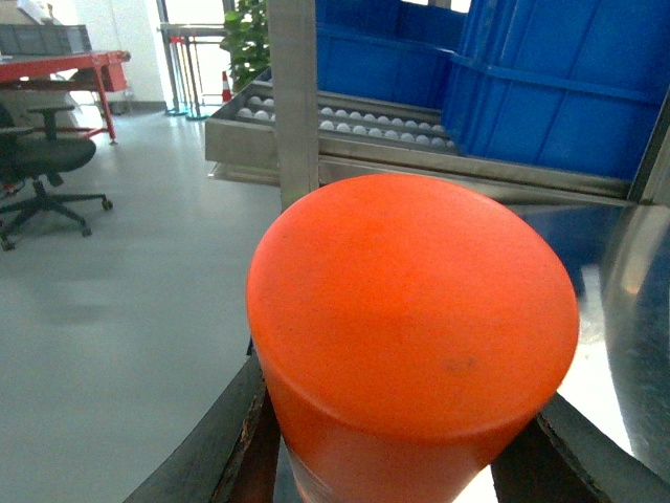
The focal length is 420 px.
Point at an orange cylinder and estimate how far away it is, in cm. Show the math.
Position in the image: (408, 335)
Endpoints: (252, 337), (577, 337)
Size in pixels = 577 - 252 = 325 px
Real size ~ 4.9 cm
Depth = focal length * real size / size in pixels = 420 * 4.9 / 325 = 6.3 cm
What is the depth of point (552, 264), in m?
0.068
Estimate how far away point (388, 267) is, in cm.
6.3
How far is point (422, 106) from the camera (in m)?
1.200
